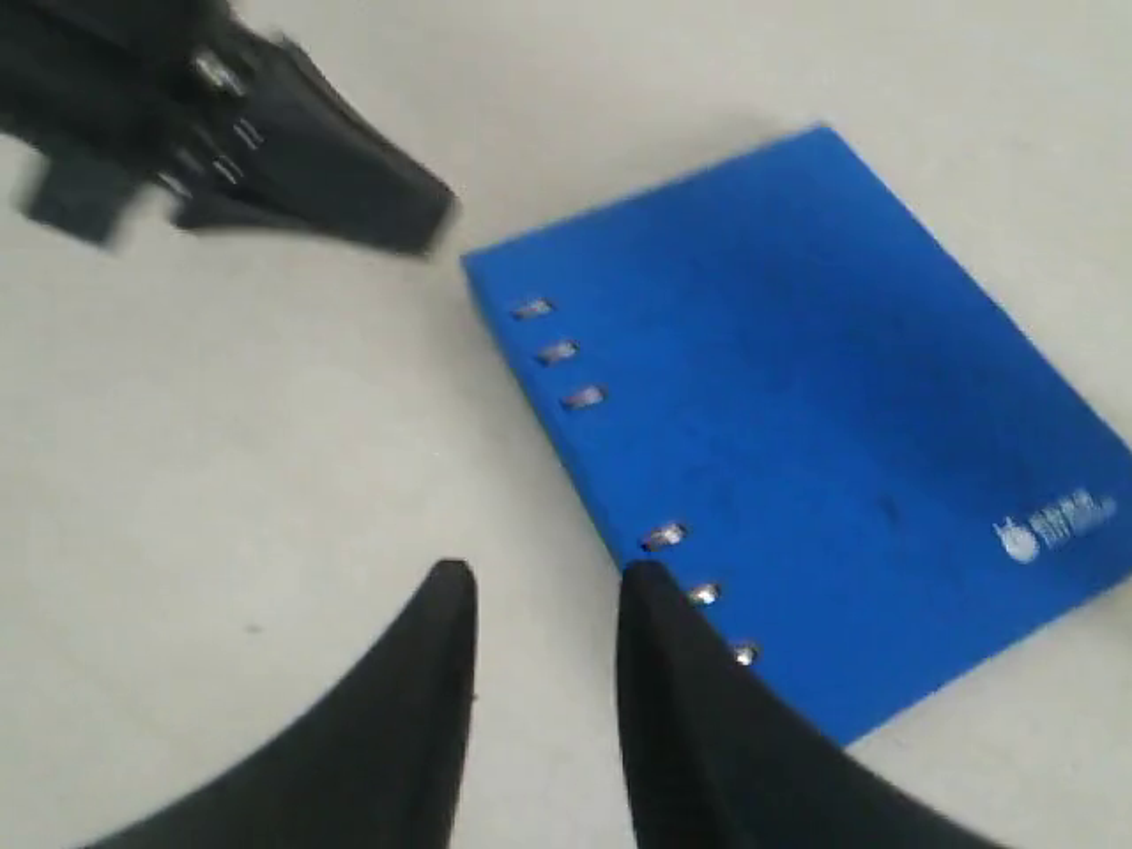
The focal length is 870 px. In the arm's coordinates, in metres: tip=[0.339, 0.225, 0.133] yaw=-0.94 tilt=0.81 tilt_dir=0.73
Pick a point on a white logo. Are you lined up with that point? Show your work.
White logo: pixel (1074, 513)
Going straight down, the gripper lands at: (599, 715)
Gap right in the image: about 0.131 m
Gap up in the image: about 0.052 m
Image right, in the arm's axes = (cos(yaw), sin(yaw)) = (cos(-0.94), sin(-0.94)) = (0.590, -0.808)
Image up, in the arm's axes = (-sin(yaw), cos(yaw)) = (0.808, 0.590)
Move = gap right * image right + gap up * image up = 0.131 * (0.590, -0.808) + 0.052 * (0.808, 0.590) = (0.119, -0.075) m
New position = tip + move = (0.339, 0.225) + (0.119, -0.075) = (0.458, 0.150) m
Length of the move = sqrt(0.119^2 + (-0.075)^2) = 0.141 m
Lined up (within 0.02 m)? 0.141 >= 0.02, so no
